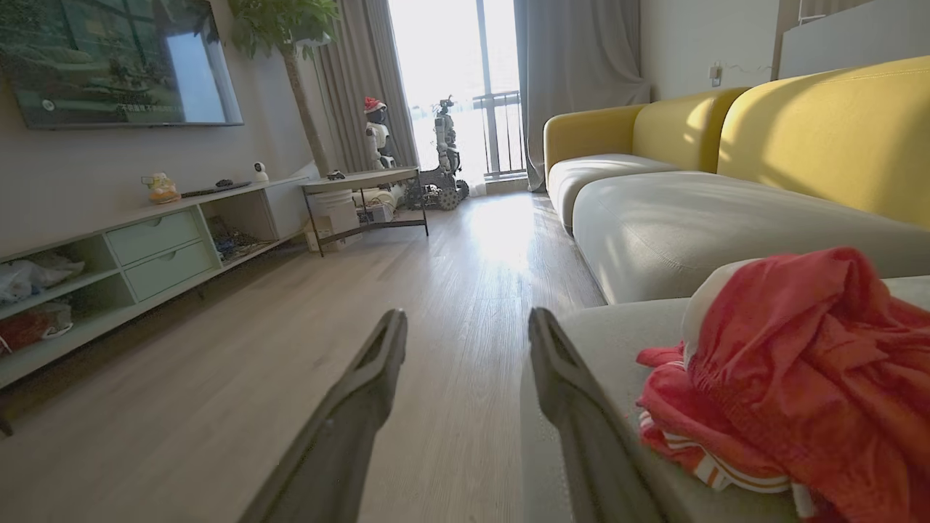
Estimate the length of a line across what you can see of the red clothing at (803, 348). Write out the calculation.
True size: about 12.6 cm
Edge pixels: (803, 255), (803, 484)
Size in pixels = 484 - 255 = 229 px
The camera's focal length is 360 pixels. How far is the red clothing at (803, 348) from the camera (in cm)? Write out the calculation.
Depth = focal length * true size / size in pixels = 360 * 12.6 / 229 = 19.8 cm
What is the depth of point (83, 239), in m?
1.291
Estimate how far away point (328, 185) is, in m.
2.193
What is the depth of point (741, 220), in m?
0.775
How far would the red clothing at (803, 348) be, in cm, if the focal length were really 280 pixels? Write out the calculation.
Depth = focal length * true size / size in pixels = 280 * 12.6 / 229 = 15.4 cm
